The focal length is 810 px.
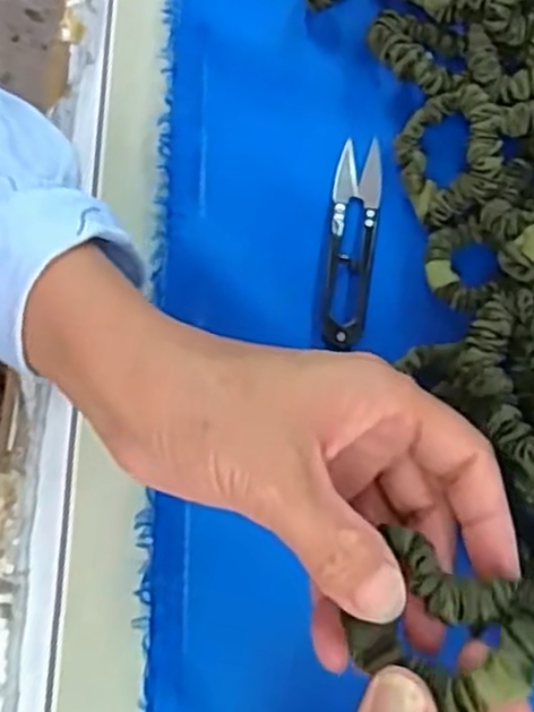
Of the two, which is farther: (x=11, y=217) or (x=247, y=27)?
(x=247, y=27)

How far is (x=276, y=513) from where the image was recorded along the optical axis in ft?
0.831

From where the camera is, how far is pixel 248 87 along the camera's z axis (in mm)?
394

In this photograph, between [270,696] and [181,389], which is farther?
[270,696]

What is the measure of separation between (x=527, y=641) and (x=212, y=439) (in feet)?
0.353

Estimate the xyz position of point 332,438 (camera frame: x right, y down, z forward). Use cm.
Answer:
(2.2, 2.6, 26.9)

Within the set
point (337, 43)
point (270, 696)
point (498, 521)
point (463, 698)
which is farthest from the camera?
point (337, 43)

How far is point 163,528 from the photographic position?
0.356 metres

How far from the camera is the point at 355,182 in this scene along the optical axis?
15.16 inches

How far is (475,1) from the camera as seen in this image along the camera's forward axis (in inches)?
14.33

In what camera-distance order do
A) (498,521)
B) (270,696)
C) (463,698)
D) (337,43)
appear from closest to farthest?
(463,698) → (498,521) → (270,696) → (337,43)

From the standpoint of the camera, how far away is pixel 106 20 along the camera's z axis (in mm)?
395

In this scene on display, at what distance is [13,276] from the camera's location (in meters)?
0.289

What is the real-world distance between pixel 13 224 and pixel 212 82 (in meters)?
0.148

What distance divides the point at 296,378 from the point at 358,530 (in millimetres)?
51

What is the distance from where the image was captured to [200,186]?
382mm

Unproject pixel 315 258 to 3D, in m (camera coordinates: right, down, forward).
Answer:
(0.023, -0.047, 0.382)

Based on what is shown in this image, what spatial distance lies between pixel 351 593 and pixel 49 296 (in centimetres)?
13.7

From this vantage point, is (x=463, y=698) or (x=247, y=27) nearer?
(x=463, y=698)

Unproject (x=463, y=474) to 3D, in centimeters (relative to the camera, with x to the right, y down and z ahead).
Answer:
(6.7, 4.0, 27.9)

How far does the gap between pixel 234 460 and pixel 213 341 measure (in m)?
0.043

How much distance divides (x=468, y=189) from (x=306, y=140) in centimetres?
8.5

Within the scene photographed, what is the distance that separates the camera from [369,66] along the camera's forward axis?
40.0 cm
